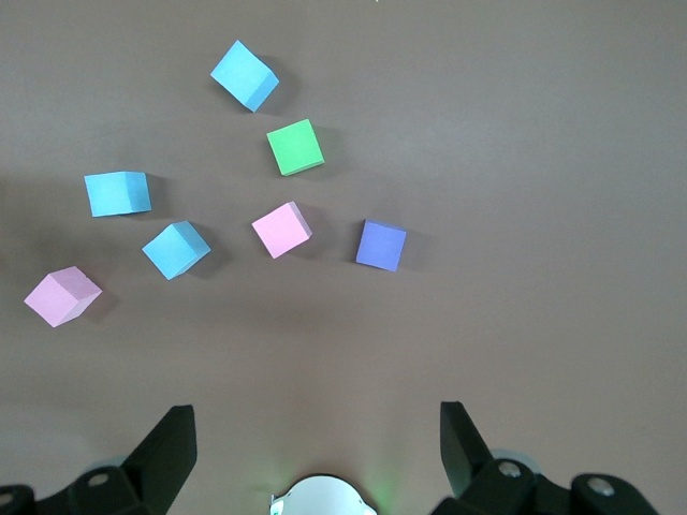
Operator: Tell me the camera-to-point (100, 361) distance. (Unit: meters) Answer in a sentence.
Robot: Along the camera's viewing axis, point (100, 361) is 0.707 m out.
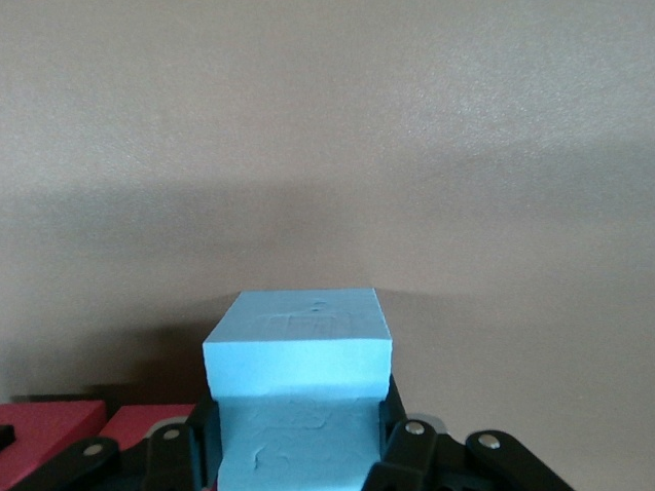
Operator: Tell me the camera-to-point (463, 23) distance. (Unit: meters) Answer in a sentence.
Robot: Along the camera's viewing axis, point (463, 23) is 0.159 m out.
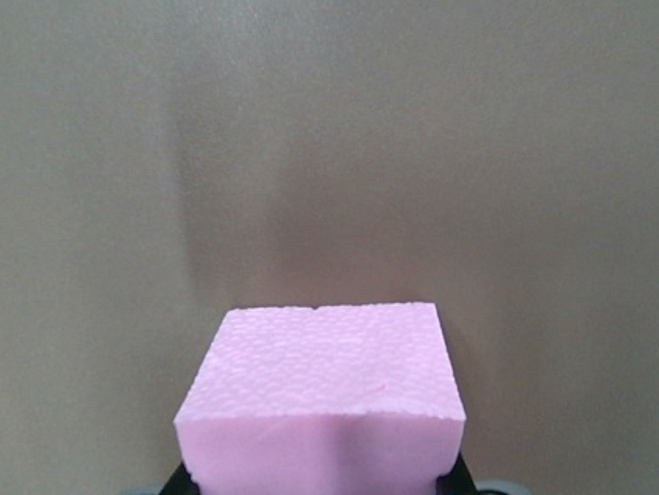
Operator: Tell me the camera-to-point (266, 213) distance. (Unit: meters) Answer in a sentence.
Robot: Along the camera's viewing axis, point (266, 213) is 0.174 m out.
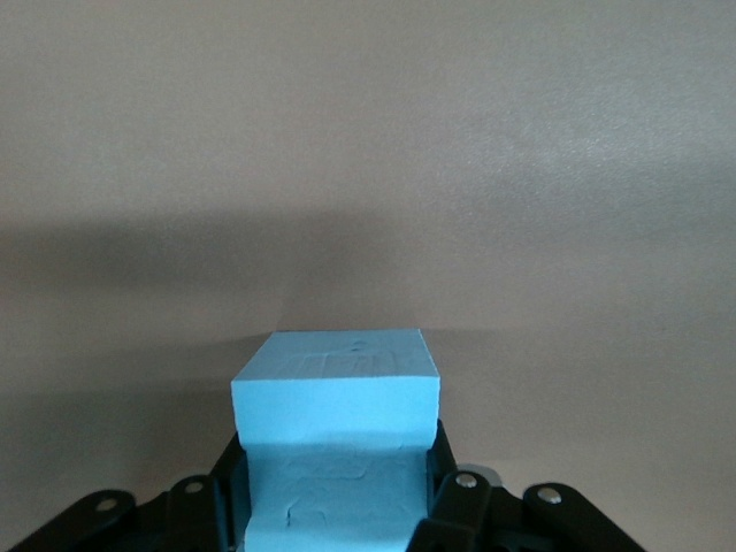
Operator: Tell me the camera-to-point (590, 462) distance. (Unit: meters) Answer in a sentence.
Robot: Along the camera's viewing axis, point (590, 462) is 0.193 m out.
